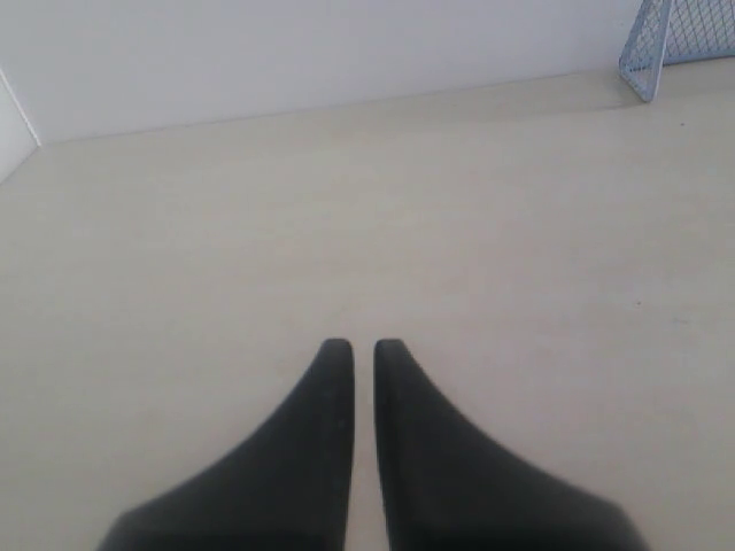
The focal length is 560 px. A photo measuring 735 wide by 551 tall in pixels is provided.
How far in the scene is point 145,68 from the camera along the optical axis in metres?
0.66

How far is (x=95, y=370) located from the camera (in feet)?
1.24

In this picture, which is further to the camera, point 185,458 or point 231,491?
point 185,458

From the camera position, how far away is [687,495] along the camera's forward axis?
0.26 metres

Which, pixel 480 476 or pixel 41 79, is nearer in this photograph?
pixel 480 476

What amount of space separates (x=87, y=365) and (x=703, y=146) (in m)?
0.51

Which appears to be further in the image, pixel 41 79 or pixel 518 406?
pixel 41 79

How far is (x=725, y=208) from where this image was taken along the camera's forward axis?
41.1cm

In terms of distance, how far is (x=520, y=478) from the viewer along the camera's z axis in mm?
65

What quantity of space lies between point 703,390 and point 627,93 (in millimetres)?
382

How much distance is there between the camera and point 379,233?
45.3 cm

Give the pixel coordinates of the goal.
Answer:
(671, 39)

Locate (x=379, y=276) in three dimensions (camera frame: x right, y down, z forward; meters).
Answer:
(0.010, 0.019, 0.412)

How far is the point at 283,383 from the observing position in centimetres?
34.3

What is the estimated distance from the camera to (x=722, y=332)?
323 mm

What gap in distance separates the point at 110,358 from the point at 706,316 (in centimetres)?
37.7

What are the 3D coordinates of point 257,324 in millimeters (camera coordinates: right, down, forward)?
(-74, 51, 391)

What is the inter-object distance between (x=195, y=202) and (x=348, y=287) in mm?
214
